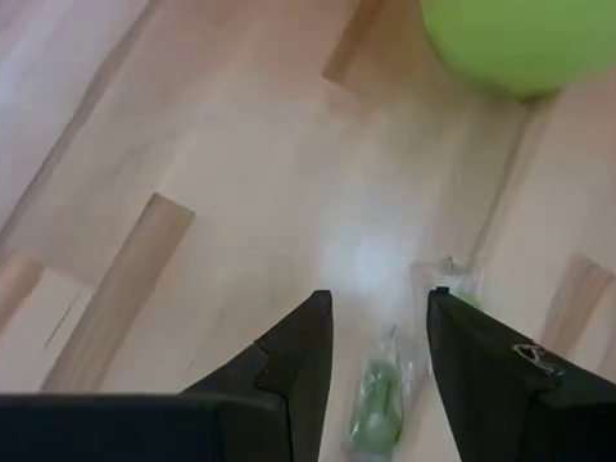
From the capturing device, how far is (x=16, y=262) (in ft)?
0.65

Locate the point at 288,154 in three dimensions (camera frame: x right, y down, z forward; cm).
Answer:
(-1.0, -4.0, 21.9)

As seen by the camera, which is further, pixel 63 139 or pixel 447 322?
pixel 63 139

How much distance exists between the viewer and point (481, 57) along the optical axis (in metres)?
0.21

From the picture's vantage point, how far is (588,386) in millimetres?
56

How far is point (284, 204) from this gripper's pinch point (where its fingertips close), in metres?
0.12

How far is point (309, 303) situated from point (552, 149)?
214 millimetres

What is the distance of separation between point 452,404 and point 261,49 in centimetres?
20.0

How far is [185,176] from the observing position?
0.694ft

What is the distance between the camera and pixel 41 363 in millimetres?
195

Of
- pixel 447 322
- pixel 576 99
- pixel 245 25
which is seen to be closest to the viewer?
pixel 447 322

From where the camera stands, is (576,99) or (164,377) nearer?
(164,377)

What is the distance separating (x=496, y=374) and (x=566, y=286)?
0.671 feet

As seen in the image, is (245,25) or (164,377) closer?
(164,377)

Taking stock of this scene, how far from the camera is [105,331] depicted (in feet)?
0.66

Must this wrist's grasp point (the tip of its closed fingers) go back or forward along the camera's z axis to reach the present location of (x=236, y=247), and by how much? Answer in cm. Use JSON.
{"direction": "forward", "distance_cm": 10.3}

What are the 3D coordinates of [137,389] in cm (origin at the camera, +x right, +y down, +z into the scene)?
(-7.9, 7.4, 19.9)

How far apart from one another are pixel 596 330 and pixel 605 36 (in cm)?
16.3

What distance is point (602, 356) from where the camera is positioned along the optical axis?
22.8cm

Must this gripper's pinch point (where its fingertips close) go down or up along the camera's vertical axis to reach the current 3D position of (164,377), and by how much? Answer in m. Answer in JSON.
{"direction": "down", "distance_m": 0.049}

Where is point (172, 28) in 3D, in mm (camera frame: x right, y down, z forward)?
(-69, -103, 219)

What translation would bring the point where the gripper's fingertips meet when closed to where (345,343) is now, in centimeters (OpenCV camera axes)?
(0.0, 3.7, 10.4)

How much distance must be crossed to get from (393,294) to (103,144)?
0.533ft

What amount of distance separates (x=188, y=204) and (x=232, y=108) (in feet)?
0.18

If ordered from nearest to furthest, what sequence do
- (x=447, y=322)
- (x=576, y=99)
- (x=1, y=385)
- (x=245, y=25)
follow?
1. (x=447, y=322)
2. (x=1, y=385)
3. (x=245, y=25)
4. (x=576, y=99)

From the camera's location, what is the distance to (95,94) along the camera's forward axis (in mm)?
211

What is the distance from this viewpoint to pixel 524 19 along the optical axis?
16.8 centimetres
